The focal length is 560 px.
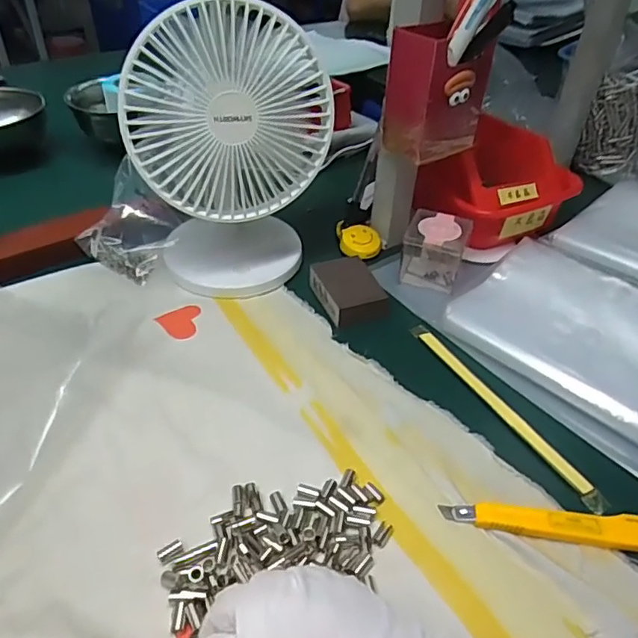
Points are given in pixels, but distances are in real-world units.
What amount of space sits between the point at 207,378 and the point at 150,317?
0.09 metres

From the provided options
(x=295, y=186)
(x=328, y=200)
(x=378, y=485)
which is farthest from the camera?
(x=328, y=200)

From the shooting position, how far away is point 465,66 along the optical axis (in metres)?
0.44

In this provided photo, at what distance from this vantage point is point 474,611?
1.028 ft

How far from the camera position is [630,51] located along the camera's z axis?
0.71 metres

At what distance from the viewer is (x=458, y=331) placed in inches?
19.03

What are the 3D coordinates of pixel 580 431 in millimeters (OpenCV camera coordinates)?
(193, 83, 413)

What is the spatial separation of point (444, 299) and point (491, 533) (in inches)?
9.16

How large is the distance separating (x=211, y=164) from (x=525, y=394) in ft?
1.01

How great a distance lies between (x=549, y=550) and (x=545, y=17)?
4.019ft

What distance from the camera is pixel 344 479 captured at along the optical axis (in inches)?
14.66

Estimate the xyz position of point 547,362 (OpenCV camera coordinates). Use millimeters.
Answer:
(185, 35, 452)

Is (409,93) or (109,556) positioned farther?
(409,93)

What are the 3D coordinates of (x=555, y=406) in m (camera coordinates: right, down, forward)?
(0.182, 0.068, 0.429)

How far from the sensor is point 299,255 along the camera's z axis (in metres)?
0.56

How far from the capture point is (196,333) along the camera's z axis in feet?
1.58

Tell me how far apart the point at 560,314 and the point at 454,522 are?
8.99 inches

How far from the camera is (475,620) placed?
31.1 centimetres

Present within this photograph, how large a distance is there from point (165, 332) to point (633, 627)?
1.257 ft

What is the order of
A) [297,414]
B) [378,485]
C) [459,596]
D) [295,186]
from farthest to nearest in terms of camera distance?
1. [295,186]
2. [297,414]
3. [378,485]
4. [459,596]

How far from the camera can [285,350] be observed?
465mm

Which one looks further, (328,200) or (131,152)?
(328,200)

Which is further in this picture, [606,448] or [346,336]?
[346,336]
